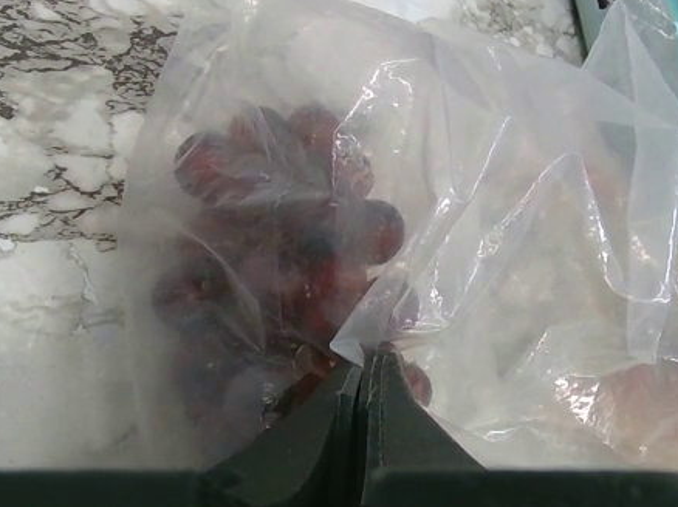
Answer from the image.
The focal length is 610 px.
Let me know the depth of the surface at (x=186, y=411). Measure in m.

about 0.17 metres

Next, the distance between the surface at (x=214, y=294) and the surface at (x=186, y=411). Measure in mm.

about 33 millimetres

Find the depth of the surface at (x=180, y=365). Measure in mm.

about 167 millimetres

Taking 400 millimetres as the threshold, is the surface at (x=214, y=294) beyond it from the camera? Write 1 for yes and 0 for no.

0

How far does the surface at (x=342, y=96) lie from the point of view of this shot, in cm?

about 20 centimetres

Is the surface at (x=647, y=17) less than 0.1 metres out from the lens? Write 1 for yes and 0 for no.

0

